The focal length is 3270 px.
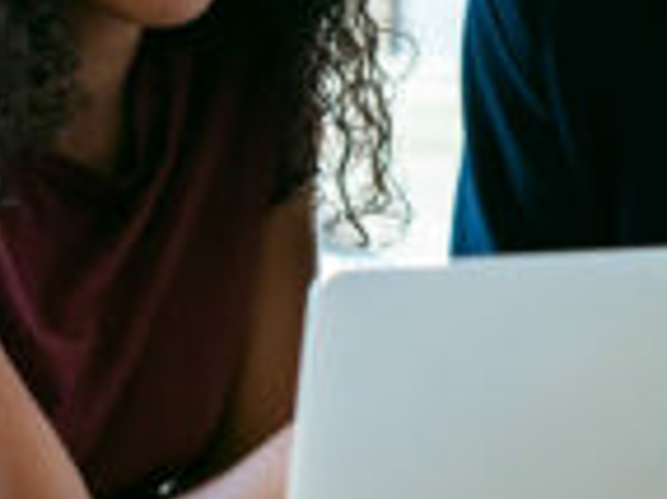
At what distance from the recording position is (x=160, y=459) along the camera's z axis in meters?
2.21

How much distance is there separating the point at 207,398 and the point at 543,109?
34cm

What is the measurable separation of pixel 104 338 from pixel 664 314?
0.92m

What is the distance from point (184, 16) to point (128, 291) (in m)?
0.20

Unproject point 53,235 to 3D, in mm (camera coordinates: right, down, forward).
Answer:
(-186, -9, 2174)

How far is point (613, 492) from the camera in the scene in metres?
1.33

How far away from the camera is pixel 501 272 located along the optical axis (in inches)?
51.5

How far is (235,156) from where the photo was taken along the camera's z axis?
2252 mm

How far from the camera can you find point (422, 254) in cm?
415

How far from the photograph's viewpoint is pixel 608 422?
1.33m

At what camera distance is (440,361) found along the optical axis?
4.26 feet

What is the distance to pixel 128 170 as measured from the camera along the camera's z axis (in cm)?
224

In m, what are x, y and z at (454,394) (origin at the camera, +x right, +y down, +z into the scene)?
(0.05, 0.06, 1.30)

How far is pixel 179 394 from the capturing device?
7.26ft

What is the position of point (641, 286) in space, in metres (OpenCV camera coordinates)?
(0.12, 0.02, 1.32)

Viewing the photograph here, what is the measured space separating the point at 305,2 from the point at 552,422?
1.01 metres
